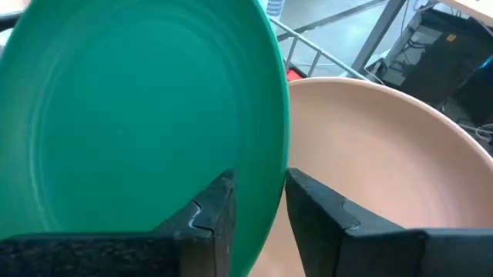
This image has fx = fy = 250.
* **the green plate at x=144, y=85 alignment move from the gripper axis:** 3.1 inches left / 1.2 inches up.
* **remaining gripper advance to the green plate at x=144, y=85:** 2.9 inches.
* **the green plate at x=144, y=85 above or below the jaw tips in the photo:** Above.
